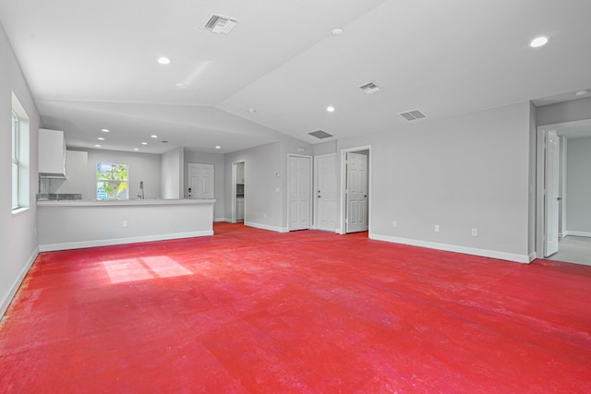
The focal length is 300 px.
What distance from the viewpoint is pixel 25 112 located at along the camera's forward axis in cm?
379

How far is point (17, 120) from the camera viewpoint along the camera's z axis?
396cm

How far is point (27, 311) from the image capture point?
261 cm

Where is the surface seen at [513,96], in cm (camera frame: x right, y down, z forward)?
(320, -147, 435)

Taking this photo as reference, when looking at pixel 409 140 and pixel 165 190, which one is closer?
pixel 409 140

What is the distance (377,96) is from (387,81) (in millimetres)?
529

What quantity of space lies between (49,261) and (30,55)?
2.90m

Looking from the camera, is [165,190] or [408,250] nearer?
[408,250]

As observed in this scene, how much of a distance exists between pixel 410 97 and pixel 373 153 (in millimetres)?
1871

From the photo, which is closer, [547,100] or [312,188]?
[547,100]

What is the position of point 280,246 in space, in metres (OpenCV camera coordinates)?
(-0.29, 0.96, 5.70)

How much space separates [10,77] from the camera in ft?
9.59

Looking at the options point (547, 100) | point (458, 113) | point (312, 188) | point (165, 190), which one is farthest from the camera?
point (165, 190)

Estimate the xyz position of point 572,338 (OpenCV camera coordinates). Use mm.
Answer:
(2047, 1042, 2193)

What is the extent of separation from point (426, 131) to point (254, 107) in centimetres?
344

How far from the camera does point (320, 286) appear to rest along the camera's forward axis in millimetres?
3312

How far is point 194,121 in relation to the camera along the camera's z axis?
20.1 feet

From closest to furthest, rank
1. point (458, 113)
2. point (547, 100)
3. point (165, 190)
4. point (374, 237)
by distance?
point (547, 100) < point (458, 113) < point (374, 237) < point (165, 190)

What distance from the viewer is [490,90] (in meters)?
4.31

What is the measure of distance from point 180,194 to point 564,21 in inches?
342

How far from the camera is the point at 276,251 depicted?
17.2 ft

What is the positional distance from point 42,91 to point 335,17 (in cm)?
432

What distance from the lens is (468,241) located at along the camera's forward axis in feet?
16.7
